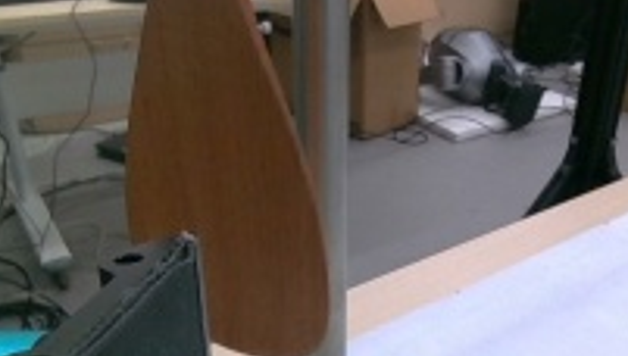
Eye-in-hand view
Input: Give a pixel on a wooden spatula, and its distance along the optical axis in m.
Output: (210, 132), 0.19 meters
